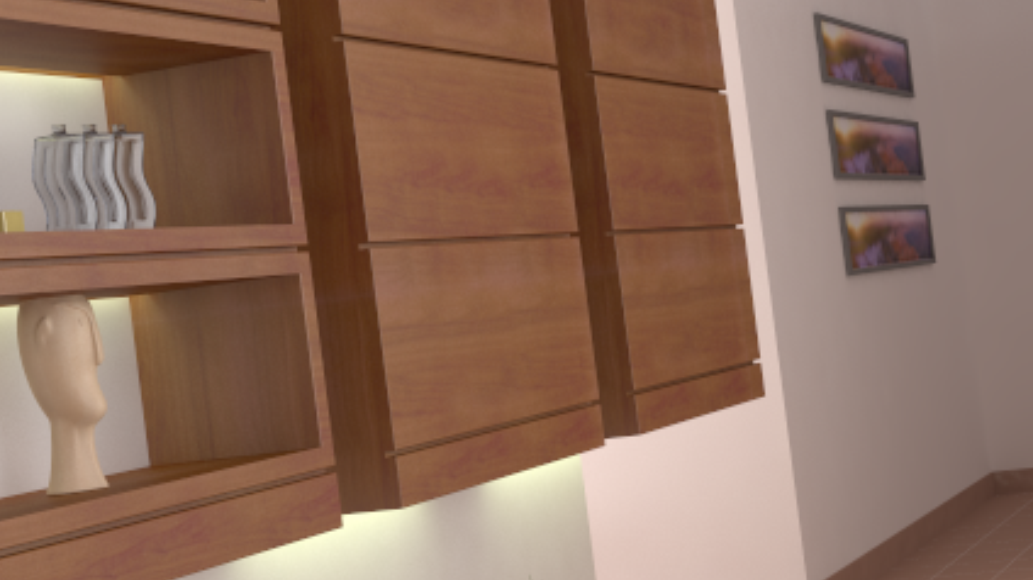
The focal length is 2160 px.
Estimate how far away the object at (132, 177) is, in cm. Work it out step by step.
Opposite edges: (122, 127), (141, 228)
True size: about 14.8 cm
Size in the image = sqrt((141 - 122)^2 + (228 - 127)^2) = 103 px
Distance = focal length * true size / size in the image = 2160 * 14.8 / 103 = 310.4 cm
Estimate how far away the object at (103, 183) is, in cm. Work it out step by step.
Opposite edges: (92, 124), (112, 228)
True size: about 15.0 cm
Size in the image = sqrt((112 - 92)^2 + (228 - 124)^2) = 106 px
Distance = focal length * true size / size in the image = 2160 * 15.0 / 106 = 305.7 cm
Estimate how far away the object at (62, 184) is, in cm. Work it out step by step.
Opposite edges: (55, 124), (73, 230)
True size: about 15.0 cm
Size in the image = sqrt((73 - 55)^2 + (230 - 124)^2) = 108 px
Distance = focal length * true size / size in the image = 2160 * 15.0 / 108 = 300.0 cm
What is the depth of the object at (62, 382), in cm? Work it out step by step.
Opposite edges: (53, 297), (78, 492)
True size: about 26.7 cm
Size in the image = sqrt((78 - 53)^2 + (492 - 297)^2) = 197 px
Distance = focal length * true size / size in the image = 2160 * 26.7 / 197 = 292.8 cm
